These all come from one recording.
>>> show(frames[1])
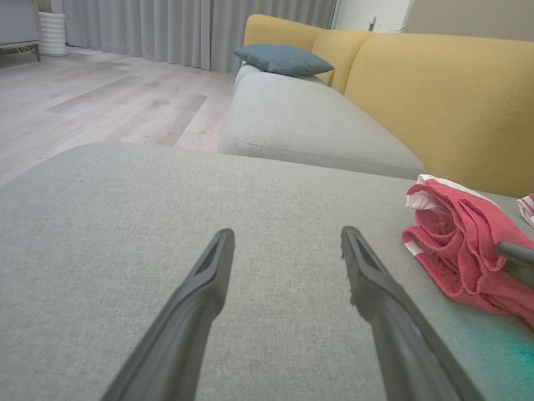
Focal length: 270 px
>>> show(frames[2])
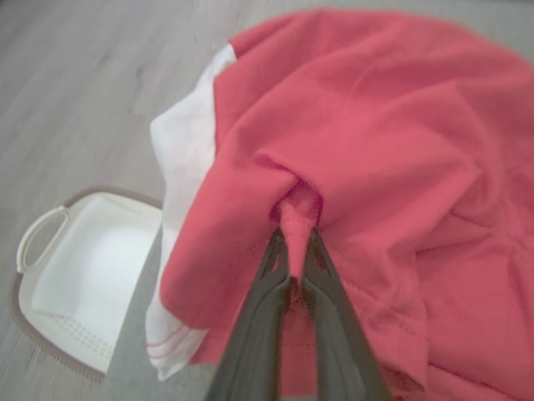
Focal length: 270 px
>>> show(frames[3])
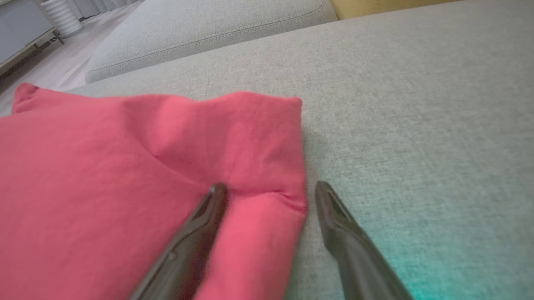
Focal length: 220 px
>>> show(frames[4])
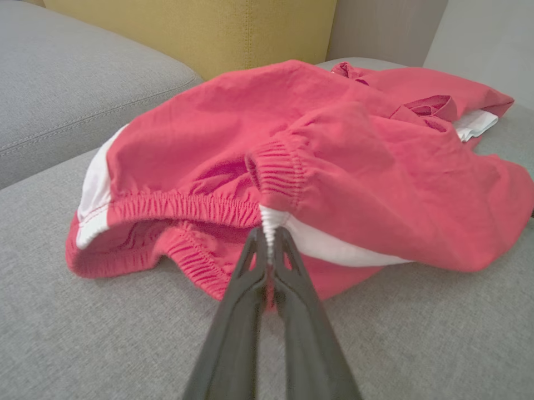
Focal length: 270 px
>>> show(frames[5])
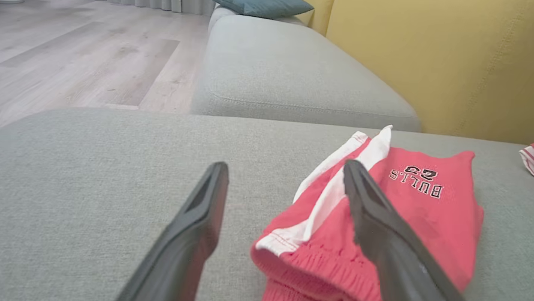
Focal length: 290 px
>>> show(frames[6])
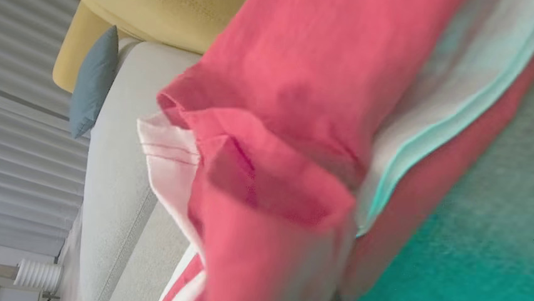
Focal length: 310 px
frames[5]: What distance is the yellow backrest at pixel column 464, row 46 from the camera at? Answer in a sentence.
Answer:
Seen from the camera, the yellow backrest at pixel column 464, row 46 lies at a depth of 643 mm.
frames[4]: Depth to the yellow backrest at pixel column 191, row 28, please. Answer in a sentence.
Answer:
The camera is separated from the yellow backrest at pixel column 191, row 28 by 550 mm.
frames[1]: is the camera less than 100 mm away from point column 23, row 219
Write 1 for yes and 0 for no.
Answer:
0
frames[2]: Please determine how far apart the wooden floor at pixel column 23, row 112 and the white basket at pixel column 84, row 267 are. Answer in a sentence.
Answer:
Going straight from the wooden floor at pixel column 23, row 112 to the white basket at pixel column 84, row 267 covers 683 mm.
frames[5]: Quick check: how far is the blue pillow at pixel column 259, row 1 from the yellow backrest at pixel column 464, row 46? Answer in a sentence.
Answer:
The blue pillow at pixel column 259, row 1 and the yellow backrest at pixel column 464, row 46 sit about 1197 mm from each other.
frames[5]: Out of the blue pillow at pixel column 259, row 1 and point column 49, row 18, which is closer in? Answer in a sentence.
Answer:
Between point column 49, row 18 and the blue pillow at pixel column 259, row 1, the nearer to the camera turns out to be the blue pillow at pixel column 259, row 1.
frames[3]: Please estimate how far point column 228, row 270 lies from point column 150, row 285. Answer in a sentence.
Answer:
The Euclidean distance from point column 228, row 270 to point column 150, row 285 measures 24 mm.
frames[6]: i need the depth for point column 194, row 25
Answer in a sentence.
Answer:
Seen from the camera, point column 194, row 25 lies at a depth of 469 mm.
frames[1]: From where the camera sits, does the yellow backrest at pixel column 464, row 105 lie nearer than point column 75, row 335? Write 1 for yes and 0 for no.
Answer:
0
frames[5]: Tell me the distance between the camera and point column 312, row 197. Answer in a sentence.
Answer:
Point column 312, row 197 lies at roughly 262 mm from the camera.
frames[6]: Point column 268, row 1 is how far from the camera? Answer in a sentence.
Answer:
The image puts point column 268, row 1 at a depth of 176 mm.
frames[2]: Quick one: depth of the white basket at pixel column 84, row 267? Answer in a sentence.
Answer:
From the lens, the white basket at pixel column 84, row 267 is about 481 mm away.
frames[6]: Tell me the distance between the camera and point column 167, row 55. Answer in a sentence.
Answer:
The estimated depth of point column 167, row 55 from the camera is 766 mm.
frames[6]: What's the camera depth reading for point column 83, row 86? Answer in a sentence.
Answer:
Judging by eye, point column 83, row 86 is 1546 mm from the camera.
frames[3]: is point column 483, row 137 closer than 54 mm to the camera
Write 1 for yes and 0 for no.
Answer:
0
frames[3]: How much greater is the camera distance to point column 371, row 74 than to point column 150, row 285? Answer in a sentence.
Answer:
The depth of point column 371, row 74 exceeds that of point column 150, row 285 by 95 mm.
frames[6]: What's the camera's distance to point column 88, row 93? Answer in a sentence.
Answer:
Judging by eye, point column 88, row 93 is 1473 mm from the camera.
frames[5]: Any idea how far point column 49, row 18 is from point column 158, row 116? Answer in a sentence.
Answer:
The distance from point column 49, row 18 to point column 158, row 116 is 2554 mm.
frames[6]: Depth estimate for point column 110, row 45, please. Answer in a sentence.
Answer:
The distance between the lens and point column 110, row 45 is 1513 mm.
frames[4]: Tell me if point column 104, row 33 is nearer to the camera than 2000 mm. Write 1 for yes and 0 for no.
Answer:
1
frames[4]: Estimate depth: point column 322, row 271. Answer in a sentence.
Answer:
Seen from the camera, point column 322, row 271 lies at a depth of 125 mm.
